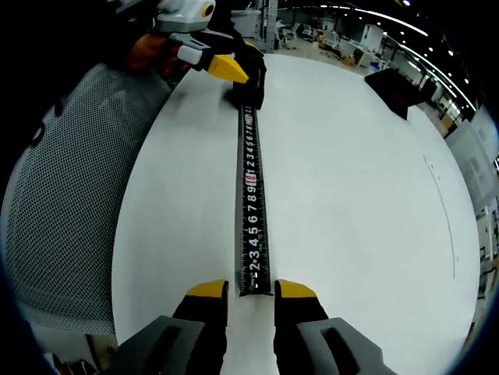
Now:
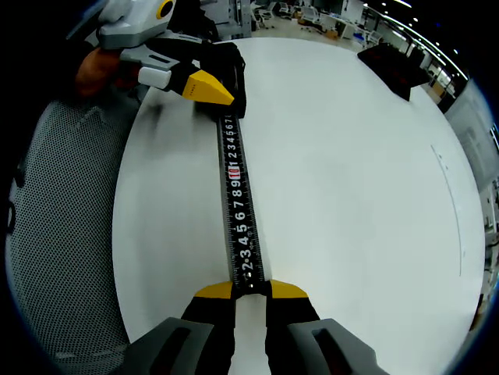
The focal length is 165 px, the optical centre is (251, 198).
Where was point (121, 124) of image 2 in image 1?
[153, 103]
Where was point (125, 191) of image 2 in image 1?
[150, 150]
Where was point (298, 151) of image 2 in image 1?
[299, 140]
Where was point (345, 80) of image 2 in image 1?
[347, 98]
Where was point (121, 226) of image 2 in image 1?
[138, 177]
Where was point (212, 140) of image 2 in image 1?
[232, 123]
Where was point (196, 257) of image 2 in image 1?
[203, 204]
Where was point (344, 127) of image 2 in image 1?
[340, 130]
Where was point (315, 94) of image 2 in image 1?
[319, 104]
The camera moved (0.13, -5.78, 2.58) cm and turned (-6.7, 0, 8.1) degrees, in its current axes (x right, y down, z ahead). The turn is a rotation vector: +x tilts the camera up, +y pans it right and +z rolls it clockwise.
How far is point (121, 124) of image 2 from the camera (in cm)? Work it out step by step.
Same point in image 1: (153, 103)
Lens distortion: too large to triangulate
Depth by eye ≈ 19.0 cm
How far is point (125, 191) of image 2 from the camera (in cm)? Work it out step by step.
Same point in image 1: (150, 150)
Lens distortion: too large to triangulate
Depth by eye ≈ 15.7 cm
